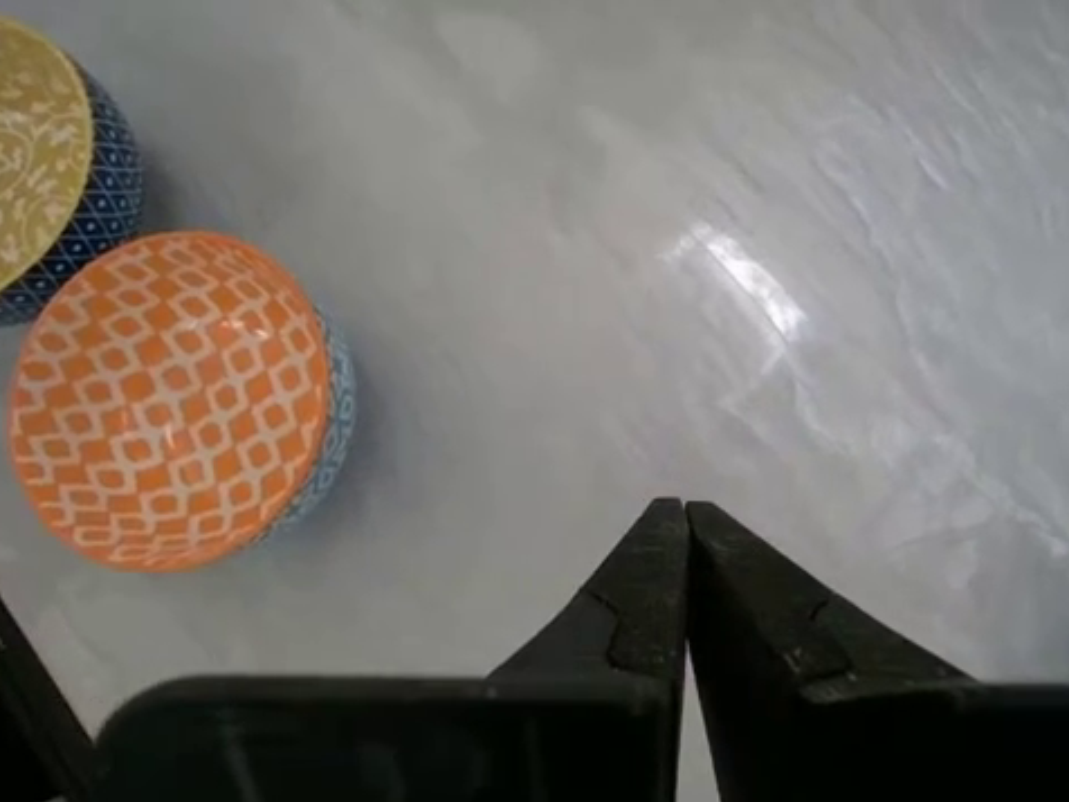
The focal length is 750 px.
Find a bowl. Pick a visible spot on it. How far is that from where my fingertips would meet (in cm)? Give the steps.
Where the fingertips would meet: at (700, 538), depth ≈ 10.9 cm
Bowl: at (183, 387), depth ≈ 30.0 cm
Ahead = object depth − fingertip depth = 30.0 − 10.9 = 19.1 cm
Right of the fingertips ≈ -19.2 cm
Down from the fingertips ≈ -2.8 cm
Distance = √(ahead² + right² + down²) = √(19.1² + (-19.2)² + (-2.8)²) = 27.2 cm
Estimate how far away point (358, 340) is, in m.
0.306
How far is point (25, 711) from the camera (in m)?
0.304
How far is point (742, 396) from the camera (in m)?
0.285
